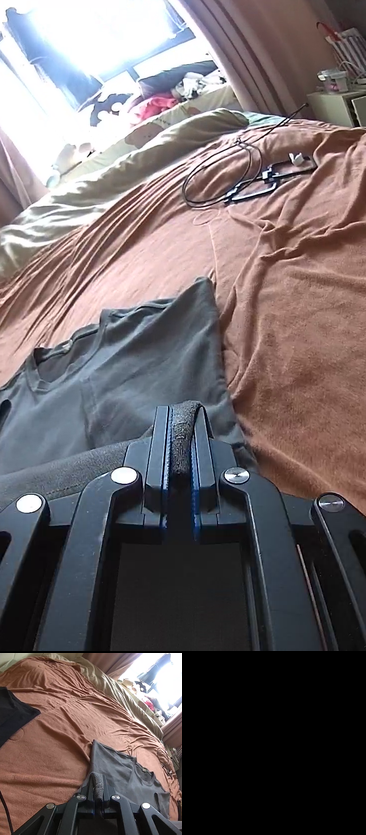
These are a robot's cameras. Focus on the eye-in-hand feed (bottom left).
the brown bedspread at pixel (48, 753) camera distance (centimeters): 23.5
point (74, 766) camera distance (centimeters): 25.5
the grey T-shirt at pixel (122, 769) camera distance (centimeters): 33.0
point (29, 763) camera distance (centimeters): 19.2
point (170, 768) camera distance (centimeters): 70.1
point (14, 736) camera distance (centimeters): 20.5
